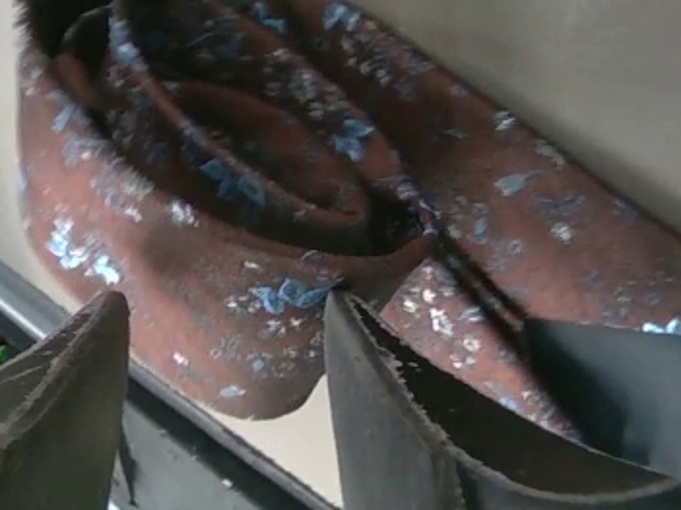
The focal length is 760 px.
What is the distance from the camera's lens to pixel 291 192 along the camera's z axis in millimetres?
151

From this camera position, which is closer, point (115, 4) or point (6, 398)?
point (6, 398)

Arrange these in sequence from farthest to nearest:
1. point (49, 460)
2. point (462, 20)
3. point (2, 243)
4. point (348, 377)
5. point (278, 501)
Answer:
1. point (2, 243)
2. point (278, 501)
3. point (462, 20)
4. point (348, 377)
5. point (49, 460)

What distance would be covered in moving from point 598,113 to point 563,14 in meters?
0.018

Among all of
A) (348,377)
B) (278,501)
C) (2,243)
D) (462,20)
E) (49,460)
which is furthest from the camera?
(2,243)

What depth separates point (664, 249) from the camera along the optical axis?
0.140 metres

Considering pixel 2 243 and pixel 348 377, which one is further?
pixel 2 243

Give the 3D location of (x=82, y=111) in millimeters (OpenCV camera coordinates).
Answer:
(-49, -27, 138)

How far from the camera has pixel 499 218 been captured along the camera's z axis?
0.161 meters

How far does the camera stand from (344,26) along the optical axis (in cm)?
15.7

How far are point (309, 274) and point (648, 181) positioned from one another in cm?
6.1

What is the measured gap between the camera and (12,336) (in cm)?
42.9

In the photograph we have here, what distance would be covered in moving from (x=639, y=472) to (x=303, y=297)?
77 millimetres

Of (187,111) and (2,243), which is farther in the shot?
(2,243)

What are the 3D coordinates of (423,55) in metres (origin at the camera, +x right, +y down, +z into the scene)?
(0.016, -0.040, 0.153)

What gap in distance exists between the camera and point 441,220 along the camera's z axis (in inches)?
6.58

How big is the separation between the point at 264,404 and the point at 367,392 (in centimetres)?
6.9

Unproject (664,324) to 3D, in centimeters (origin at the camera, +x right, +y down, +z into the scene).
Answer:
(5.8, 1.2, 14.6)

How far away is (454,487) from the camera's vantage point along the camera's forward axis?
0.216ft

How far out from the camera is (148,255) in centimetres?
14.3

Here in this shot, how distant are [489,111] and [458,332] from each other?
52 mm

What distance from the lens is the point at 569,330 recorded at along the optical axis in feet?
0.538
